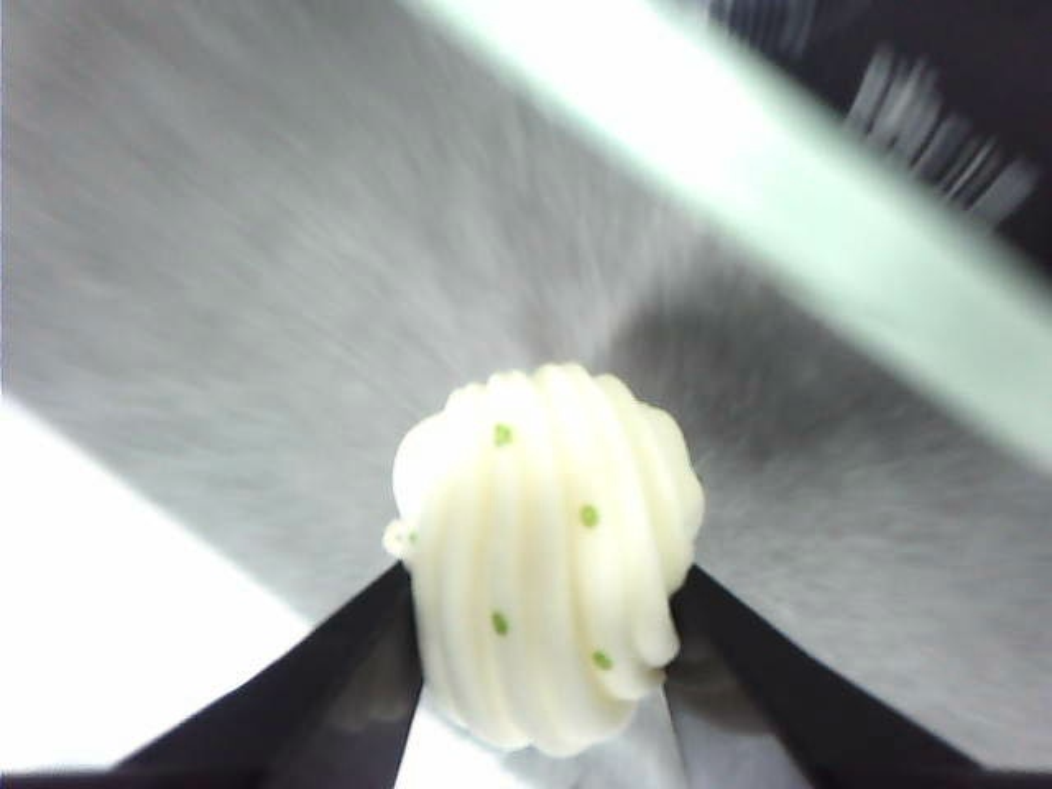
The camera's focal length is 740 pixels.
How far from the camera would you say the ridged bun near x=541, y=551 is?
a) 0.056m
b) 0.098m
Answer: b)
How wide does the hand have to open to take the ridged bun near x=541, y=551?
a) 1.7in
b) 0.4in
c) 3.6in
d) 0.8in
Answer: a)
